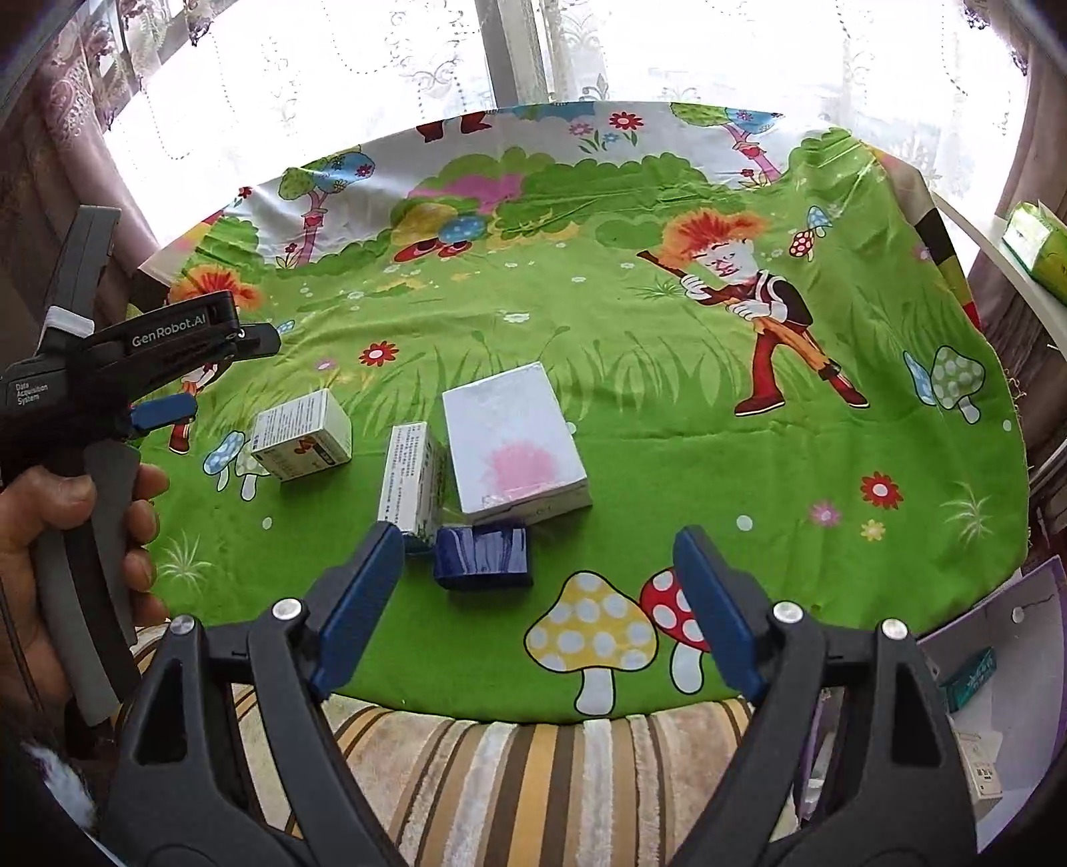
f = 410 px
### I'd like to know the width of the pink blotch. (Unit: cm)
My estimate is 3.6 centimeters.

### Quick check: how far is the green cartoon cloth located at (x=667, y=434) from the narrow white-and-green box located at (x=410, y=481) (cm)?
Somewhere around 15.7 centimeters.

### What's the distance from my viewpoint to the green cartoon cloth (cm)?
Roughly 25.0 centimeters from the viewpoint.

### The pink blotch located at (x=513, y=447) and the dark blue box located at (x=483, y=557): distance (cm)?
That's roughly 6.0 centimeters.

